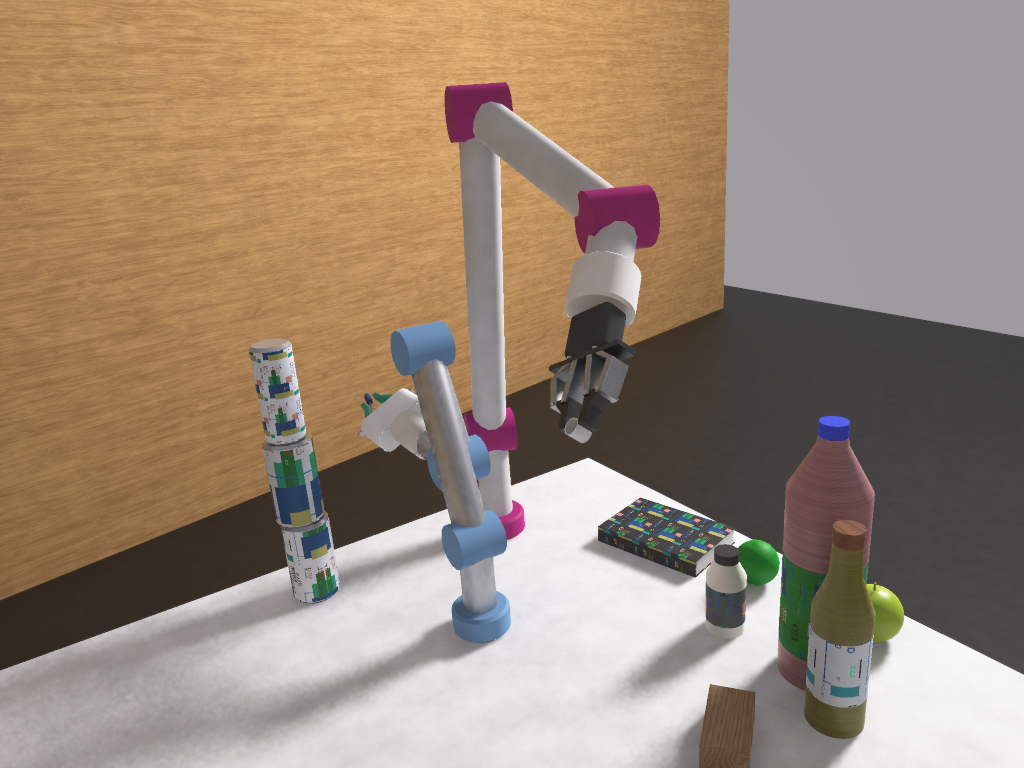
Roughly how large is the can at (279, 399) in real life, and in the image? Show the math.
True span ≈ 14.0 cm
Edge pixels: (268, 339), (288, 444)
Span in pixels = √((288 − 268)² + (444 − 339)²) = 107 px
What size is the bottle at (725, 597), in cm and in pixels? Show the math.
True span ≈ 11.8 cm
Edge pixels: (724, 637), (727, 544)
Span in pixels = √((727 − 724)² + (637 − 544)²) = 93 px
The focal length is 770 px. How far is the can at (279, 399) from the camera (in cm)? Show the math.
Depth = focal length × true span / span in pixels = 770 × 14.0 / 107 = 100.7 cm
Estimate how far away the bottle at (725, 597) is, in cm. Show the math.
Depth = focal length × true span / span in pixels = 770 × 11.8 / 93 = 97.7 cm
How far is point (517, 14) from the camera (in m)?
4.021
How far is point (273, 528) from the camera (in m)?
3.177
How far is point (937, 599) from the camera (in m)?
2.433
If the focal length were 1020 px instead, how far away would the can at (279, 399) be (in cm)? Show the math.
Depth = focal length × true span / span in pixels = 1020 × 14.0 / 107 = 133.5 cm
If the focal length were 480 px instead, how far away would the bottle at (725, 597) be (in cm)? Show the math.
Depth = focal length × true span / span in pixels = 480 × 11.8 / 93 = 60.9 cm
